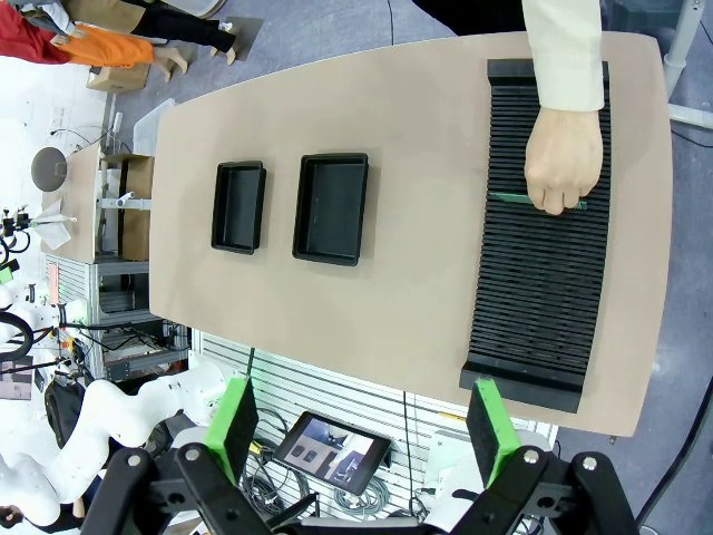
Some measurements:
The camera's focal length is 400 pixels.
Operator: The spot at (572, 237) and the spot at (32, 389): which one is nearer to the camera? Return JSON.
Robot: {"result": "spot at (572, 237)"}
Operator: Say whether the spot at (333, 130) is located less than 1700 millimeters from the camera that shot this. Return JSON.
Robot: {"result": true}
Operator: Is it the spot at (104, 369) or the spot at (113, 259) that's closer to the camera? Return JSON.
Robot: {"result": "spot at (104, 369)"}
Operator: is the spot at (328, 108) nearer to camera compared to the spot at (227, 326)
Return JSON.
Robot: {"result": true}
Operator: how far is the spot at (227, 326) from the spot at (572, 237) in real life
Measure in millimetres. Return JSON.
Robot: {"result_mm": 731}
